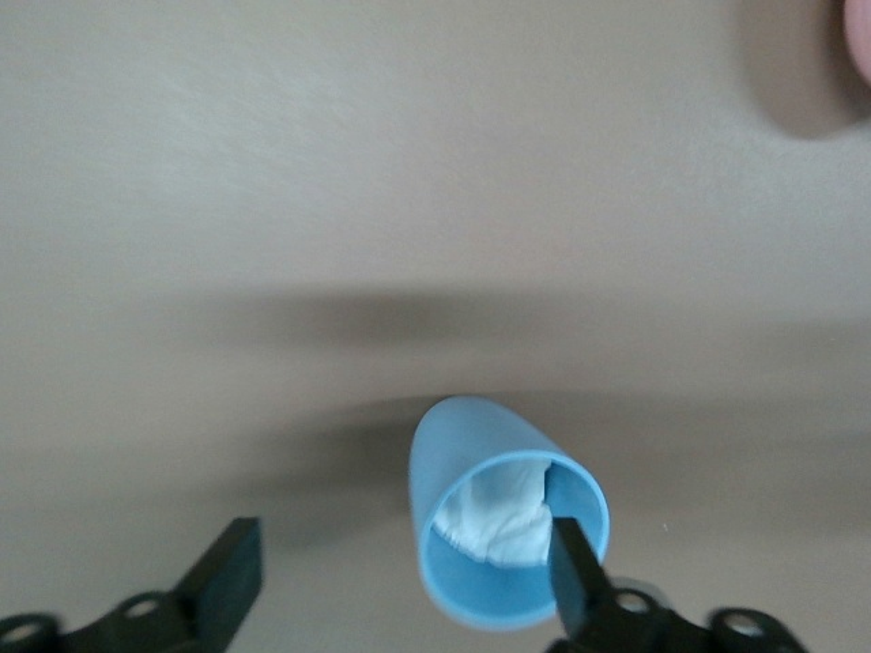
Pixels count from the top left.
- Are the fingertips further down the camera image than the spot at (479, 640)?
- No.
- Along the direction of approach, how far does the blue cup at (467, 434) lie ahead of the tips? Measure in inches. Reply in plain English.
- Depth-wise, along the approach, the blue cup at (467, 434) lies in front of the fingers by 3.3 inches.
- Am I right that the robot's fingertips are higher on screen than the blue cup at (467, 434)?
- No.
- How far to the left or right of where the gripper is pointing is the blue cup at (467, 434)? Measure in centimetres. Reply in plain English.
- The side offset from the fingertips to the blue cup at (467, 434) works out to 2.3 centimetres to the right.
